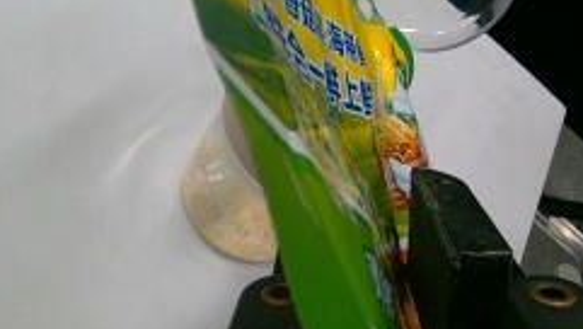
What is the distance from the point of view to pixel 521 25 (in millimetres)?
1280

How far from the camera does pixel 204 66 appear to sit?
0.34 m

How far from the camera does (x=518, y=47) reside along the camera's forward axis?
1.32 metres

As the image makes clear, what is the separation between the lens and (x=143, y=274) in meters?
0.26

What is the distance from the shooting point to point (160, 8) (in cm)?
34.3

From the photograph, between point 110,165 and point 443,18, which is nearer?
point 443,18

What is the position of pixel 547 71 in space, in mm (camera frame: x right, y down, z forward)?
(662, -240, 1326)

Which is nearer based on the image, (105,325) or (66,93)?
(105,325)

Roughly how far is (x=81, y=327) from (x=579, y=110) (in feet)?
4.64

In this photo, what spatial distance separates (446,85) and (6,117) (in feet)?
1.02

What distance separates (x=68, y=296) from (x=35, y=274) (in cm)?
1.8

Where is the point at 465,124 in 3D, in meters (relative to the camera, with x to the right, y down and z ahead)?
(0.139, -0.032, 0.414)

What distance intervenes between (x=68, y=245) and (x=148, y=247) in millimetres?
37

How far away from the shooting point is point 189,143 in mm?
307

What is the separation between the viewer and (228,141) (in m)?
0.22

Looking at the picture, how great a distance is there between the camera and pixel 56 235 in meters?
0.26

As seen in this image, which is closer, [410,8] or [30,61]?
[410,8]

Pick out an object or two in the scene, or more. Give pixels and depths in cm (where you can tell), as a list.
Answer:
- pouch (339, 279)
- jar (221, 206): 28.3 cm
